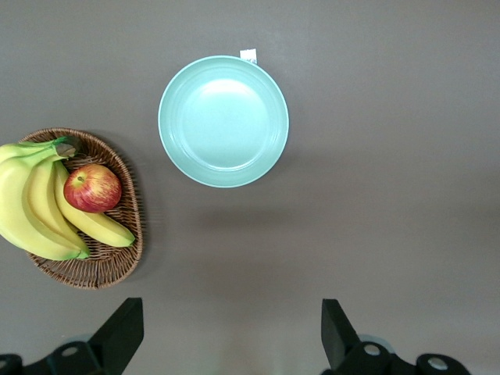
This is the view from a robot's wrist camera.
<question>What forward advance puts the fingertips level with the apple? Answer in a sentence.</question>
<answer>Ignoring sideways offset, the apple is ahead of the fingertips along the gripper's pointing direction by 281 millimeters.</answer>
<question>Side of the pale mint-green plate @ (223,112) with respect to the end effector: left or right? Answer in a sentence.</question>
<answer>Relative to the gripper, the pale mint-green plate is on the left.</answer>
<question>need to line the fingers up with the apple, which way, left or right? Answer in a sentence.</question>
<answer>To grasp the apple, the jaws have to slide left.</answer>
